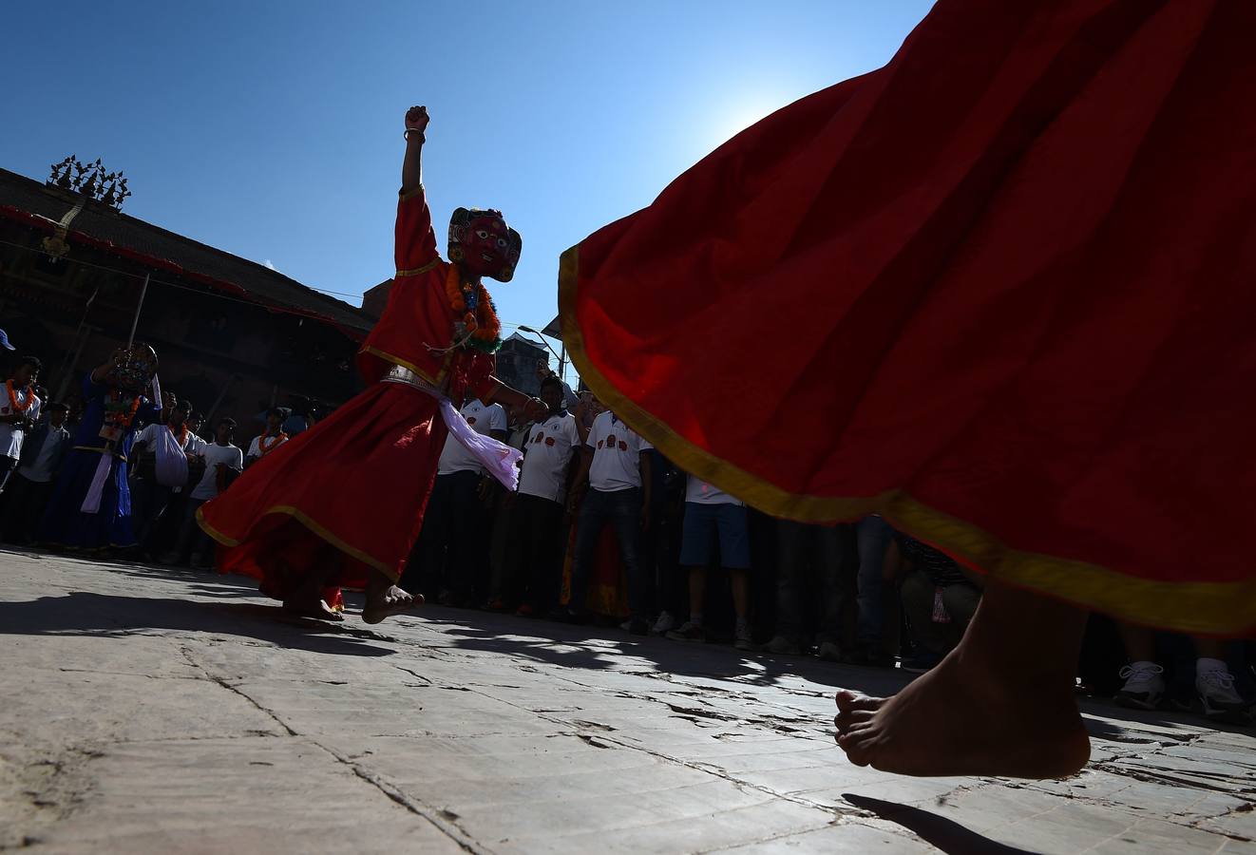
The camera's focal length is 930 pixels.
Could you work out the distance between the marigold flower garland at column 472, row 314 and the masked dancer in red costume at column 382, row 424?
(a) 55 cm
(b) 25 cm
(a)
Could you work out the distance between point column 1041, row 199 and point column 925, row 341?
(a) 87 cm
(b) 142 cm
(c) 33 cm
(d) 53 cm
(c)
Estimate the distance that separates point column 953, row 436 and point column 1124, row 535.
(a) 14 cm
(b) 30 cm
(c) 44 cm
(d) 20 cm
(b)
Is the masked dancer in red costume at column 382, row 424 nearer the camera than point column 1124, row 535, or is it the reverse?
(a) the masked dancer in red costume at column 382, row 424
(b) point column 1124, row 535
(b)
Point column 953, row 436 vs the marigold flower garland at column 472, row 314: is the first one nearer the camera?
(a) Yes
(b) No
(a)
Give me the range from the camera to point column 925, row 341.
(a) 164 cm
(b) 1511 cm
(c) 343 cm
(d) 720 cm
(a)
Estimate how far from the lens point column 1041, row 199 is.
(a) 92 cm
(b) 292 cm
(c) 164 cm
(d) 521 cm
(c)
